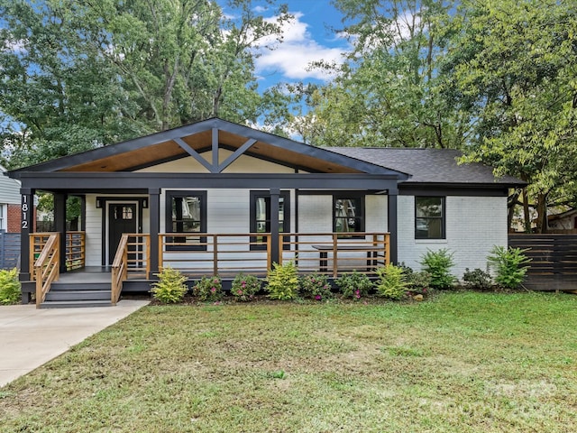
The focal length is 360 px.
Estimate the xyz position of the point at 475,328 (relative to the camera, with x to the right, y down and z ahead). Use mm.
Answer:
(2935, 1761, 5590)

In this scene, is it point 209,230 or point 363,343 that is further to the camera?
point 209,230

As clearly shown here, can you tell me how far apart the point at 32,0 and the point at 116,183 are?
1314cm

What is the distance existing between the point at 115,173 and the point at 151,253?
6.16 feet

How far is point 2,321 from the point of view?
6043 mm

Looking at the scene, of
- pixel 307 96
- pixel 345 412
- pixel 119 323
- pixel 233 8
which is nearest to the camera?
pixel 345 412

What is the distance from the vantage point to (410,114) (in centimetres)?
1459

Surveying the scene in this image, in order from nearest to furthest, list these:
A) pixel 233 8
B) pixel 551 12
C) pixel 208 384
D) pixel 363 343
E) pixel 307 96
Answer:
pixel 208 384 → pixel 363 343 → pixel 551 12 → pixel 233 8 → pixel 307 96

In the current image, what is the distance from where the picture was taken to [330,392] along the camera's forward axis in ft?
11.1

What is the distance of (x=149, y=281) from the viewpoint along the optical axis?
7781 millimetres

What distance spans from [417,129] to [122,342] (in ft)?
49.0

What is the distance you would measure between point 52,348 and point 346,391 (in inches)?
151

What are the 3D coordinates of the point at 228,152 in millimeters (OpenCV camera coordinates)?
(-1663, -1788, 9883)

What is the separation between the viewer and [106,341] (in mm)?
4883

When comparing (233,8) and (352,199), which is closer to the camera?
(352,199)

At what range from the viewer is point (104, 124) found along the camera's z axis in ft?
54.1

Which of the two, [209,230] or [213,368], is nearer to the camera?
[213,368]

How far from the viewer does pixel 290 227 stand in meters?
9.58

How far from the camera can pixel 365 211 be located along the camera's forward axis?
9.76 m

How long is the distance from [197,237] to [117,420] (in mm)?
6463

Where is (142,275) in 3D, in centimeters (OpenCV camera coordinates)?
(-339, 138, 830)

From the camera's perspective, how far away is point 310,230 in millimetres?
9688

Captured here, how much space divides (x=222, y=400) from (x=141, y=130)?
1587 centimetres
